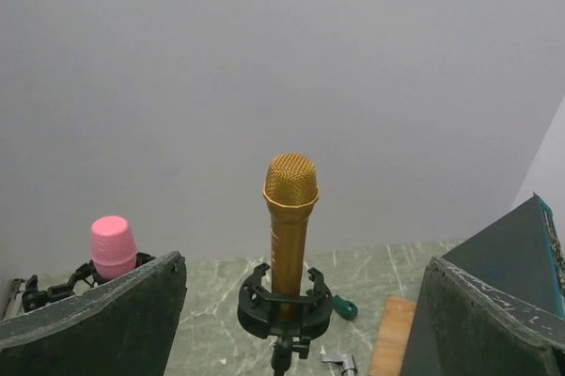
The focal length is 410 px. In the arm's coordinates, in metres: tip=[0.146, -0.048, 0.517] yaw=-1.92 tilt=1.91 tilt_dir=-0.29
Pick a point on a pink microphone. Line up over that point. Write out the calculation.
Pink microphone: pixel (113, 248)
Spot straight below the gripper: below the picture
Offset right in the picture ≈ -0.186 m
Offset up in the picture ≈ 0.221 m
Picture right, in the arm's axes = (cos(yaw), sin(yaw)) = (cos(-1.92), sin(-1.92)) = (-0.342, -0.940)
Picture up, in the arm's axes = (-sin(yaw), cos(yaw)) = (0.940, -0.342)
Move = offset right * picture right + offset up * picture up = -0.186 * (-0.342, -0.940) + 0.221 * (0.940, -0.342) = (0.271, 0.099) m
Target = tip + move = (0.146, -0.048) + (0.271, 0.099) = (0.417, 0.051) m
Length of the move = sqrt(0.271^2 + 0.099^2) = 0.289 m
Lined up before the move (within 0.02 m)? 0.289 >= 0.02, so no
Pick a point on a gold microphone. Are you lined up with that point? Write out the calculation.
Gold microphone: pixel (290, 183)
Spot straight below the gripper: below the picture
Offset right in the picture ≈ -0.011 m
Offset up in the picture ≈ 0.185 m
Picture right, in the arm's axes = (cos(yaw), sin(yaw)) = (cos(-1.92), sin(-1.92)) = (-0.342, -0.940)
Picture up, in the arm's axes = (-sin(yaw), cos(yaw)) = (0.940, -0.342)
Move = offset right * picture right + offset up * picture up = -0.011 * (-0.342, -0.940) + 0.185 * (0.940, -0.342) = (0.178, -0.053) m
Target = tip + move = (0.146, -0.048) + (0.178, -0.053) = (0.324, -0.101) m
Length of the move = sqrt(0.178^2 + (-0.053)^2) = 0.186 m
Lined up (within 0.02 m)? 0.186 >= 0.02, so no
